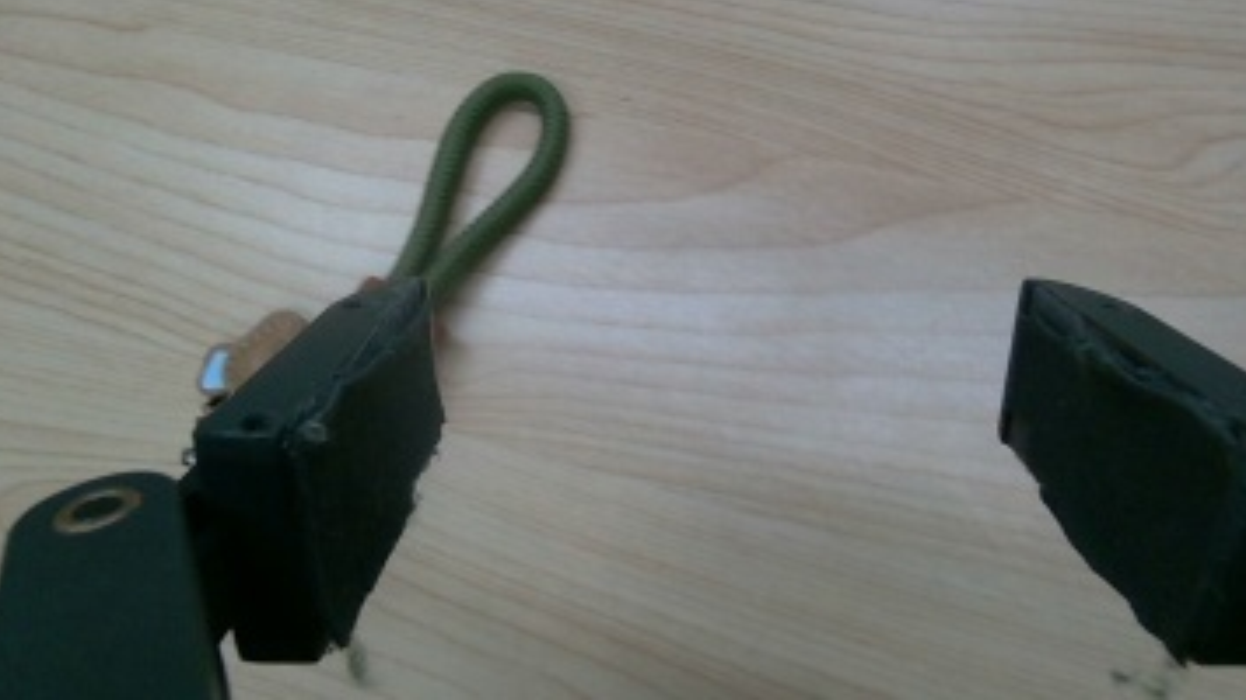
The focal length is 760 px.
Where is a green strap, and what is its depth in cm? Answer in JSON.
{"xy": [418, 257], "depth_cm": 18.0}
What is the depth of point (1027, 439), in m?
0.090
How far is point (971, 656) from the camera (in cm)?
15.1
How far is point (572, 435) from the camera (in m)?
0.172
